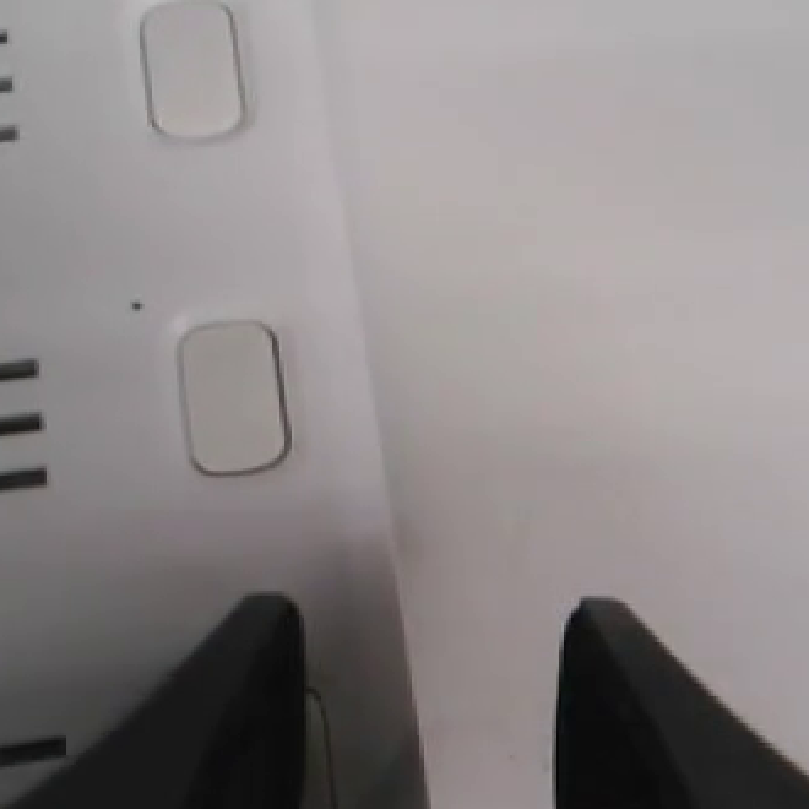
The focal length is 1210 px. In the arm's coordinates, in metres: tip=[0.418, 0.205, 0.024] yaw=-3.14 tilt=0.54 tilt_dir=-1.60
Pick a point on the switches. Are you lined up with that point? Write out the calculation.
Switches: at (322, 761)
Where the gripper would land: (424, 736)
Offset right in the picture: about -0.012 m
Offset up in the picture: about -0.002 m
Picture right, in the arm's axes = (cos(yaw), sin(yaw)) = (cos(-3.14), sin(-3.14)) = (-1.000, -0.002)
Picture up, in the arm's axes = (-sin(yaw), cos(yaw)) = (0.002, -1.000)
Move = offset right * picture right + offset up * picture up = -0.012 * (-1.000, -0.002) + (-0.002) * (0.002, -1.000) = (0.012, 0.002) m
New position = tip + move = (0.418, 0.205) + (0.012, 0.002) = (0.430, 0.207) m
Distance to move = sqrt(0.012^2 + 0.002^2) = 0.012 m
Lined up (within 0.02 m)? 0.012 < 0.02, so yes
